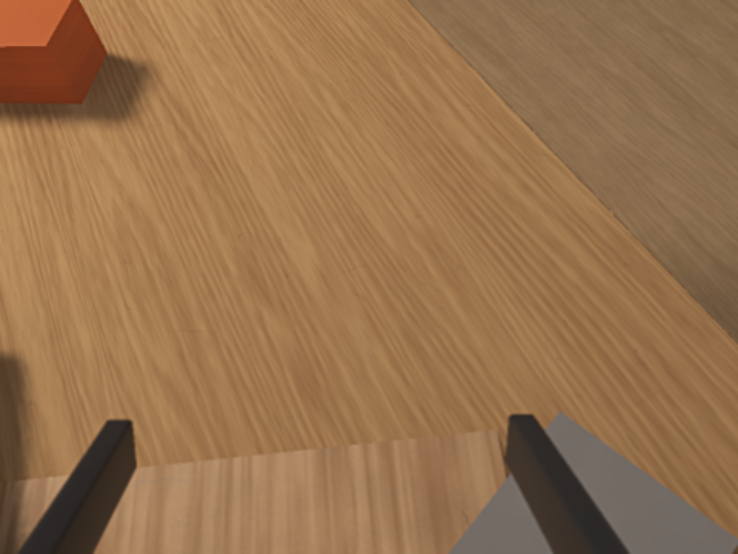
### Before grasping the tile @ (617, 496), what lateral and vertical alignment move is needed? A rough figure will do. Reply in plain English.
Slide 89 millimetres right and 37 millimetres down.

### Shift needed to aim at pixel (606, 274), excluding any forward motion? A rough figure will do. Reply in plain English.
106 millimetres right and 16 millimetres up in the end effector's frame.

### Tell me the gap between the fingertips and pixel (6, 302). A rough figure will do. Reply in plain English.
Around 178 millimetres to pixel (6, 302).

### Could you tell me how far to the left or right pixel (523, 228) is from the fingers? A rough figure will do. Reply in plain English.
That's 80 millimetres right.

